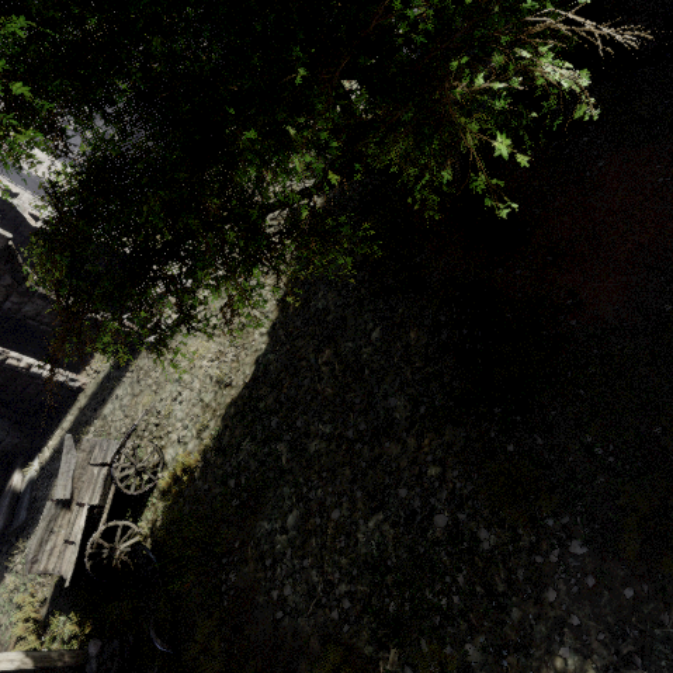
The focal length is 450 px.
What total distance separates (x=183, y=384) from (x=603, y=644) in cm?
1087

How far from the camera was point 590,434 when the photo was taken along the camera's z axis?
626 cm

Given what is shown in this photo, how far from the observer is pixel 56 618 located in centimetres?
1178

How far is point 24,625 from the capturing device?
1237 centimetres

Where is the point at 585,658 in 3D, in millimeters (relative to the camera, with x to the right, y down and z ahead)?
(2957, 3763, 5372)

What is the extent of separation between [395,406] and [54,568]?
30.1 ft

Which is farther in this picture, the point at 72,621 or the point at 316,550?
the point at 72,621

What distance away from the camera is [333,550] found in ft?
26.6

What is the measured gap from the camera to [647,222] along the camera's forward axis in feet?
22.9

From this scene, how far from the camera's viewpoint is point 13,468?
51.9 feet

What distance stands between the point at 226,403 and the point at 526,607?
784 cm

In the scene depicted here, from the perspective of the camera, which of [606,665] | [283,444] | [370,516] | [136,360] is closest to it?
[606,665]

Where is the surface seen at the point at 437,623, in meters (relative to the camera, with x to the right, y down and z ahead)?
(1.46, 3.97, 6.54)

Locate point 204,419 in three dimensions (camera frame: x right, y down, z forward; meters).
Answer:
(-3.19, 1.98, 11.70)

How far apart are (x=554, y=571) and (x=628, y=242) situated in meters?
5.21

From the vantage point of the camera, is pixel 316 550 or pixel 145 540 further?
pixel 145 540

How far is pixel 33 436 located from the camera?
1603 cm

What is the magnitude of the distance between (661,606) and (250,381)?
880cm

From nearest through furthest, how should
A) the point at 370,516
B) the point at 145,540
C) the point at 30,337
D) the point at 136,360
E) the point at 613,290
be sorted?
1. the point at 613,290
2. the point at 370,516
3. the point at 145,540
4. the point at 136,360
5. the point at 30,337

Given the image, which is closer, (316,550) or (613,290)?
(613,290)

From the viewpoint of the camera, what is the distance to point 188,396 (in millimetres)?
12619

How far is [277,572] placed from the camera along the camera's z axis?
341 inches

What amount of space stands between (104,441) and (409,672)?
9234 millimetres
